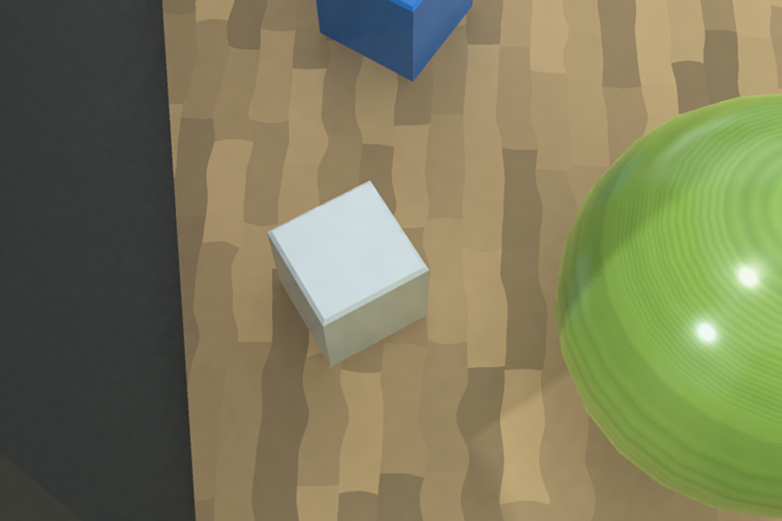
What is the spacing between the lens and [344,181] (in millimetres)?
271

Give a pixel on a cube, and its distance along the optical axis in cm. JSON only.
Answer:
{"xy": [350, 272], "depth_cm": 23.1}

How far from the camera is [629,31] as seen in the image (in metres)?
0.290

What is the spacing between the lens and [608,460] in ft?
0.781

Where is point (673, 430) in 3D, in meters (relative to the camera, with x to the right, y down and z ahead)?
(0.049, 0.030, 0.188)

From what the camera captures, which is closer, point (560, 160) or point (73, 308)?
point (73, 308)

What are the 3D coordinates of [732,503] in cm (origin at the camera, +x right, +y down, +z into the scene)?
(6.2, 4.4, 19.7)

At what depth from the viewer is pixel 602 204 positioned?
202 mm

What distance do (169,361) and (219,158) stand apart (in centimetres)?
6.7

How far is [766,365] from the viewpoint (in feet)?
0.576

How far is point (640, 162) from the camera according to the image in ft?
0.654

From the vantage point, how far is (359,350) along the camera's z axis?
0.249 metres

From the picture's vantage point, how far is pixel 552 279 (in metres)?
0.258

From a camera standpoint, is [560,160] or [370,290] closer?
[370,290]

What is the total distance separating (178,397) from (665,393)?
0.343 ft

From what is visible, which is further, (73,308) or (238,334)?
(238,334)

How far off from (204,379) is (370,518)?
5.0 centimetres

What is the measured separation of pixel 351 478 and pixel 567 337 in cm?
6.2
